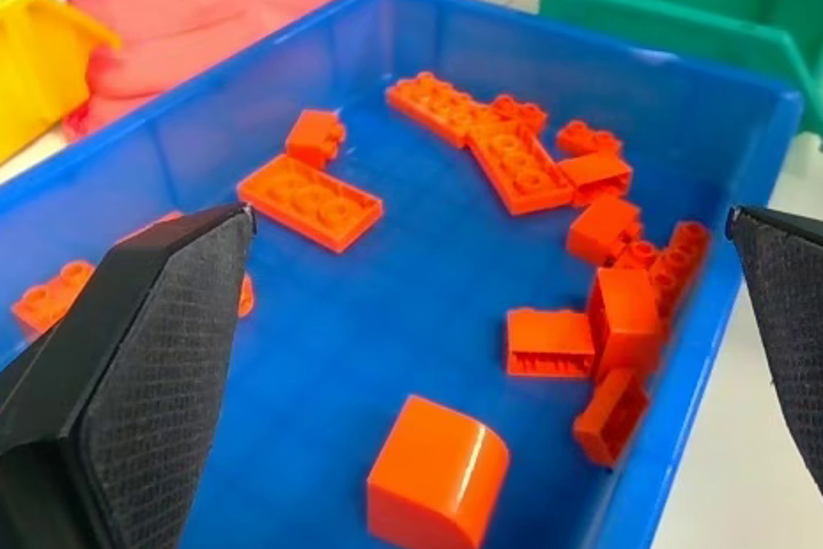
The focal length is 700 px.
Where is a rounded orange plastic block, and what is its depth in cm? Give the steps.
Pixel: (438, 473)
Opposite edges: (377, 459), (494, 505)
Span in pixels = √((494 - 377)² + (505 - 459)²) = 126 px
Real span ≈ 3.5 cm
Distance = focal length · real span / span in pixels = 700 · 3.5 / 126 = 19.4 cm
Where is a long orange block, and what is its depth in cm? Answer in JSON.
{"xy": [299, 197], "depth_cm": 31.2}
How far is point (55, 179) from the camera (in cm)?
25.5
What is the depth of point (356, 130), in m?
0.374
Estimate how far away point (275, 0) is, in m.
0.481
